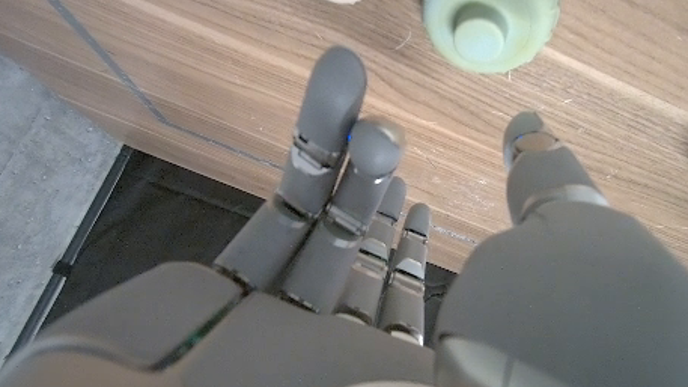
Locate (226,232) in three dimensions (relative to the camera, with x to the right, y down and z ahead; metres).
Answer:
(-0.252, 0.083, 0.764)

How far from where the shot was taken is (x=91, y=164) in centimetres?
76.2

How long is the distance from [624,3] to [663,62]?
0.04 meters

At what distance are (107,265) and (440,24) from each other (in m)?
0.82

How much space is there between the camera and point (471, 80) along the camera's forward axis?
0.737 ft

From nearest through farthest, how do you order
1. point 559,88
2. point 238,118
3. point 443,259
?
point 559,88, point 238,118, point 443,259

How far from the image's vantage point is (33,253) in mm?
698

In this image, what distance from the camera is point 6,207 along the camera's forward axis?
0.62 metres

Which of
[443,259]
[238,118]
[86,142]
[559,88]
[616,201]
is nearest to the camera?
[559,88]

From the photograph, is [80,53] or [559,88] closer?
[559,88]

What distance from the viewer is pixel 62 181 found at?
710 mm

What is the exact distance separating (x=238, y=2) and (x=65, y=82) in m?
0.45

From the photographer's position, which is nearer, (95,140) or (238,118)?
(238,118)

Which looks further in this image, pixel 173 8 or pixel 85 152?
pixel 85 152

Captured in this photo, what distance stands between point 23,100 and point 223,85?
441 mm

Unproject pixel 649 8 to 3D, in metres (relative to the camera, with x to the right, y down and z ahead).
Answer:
(0.136, -0.076, 0.144)

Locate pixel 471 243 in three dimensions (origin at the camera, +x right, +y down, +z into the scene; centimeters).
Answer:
(20.8, 7.4, 51.8)

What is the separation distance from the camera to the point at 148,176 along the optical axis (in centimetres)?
80.2

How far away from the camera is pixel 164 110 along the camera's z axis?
50.4 centimetres

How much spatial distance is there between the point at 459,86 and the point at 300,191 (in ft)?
0.57

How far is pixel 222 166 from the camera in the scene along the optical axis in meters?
0.65

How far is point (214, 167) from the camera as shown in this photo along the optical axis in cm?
68.3

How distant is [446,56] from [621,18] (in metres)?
0.08
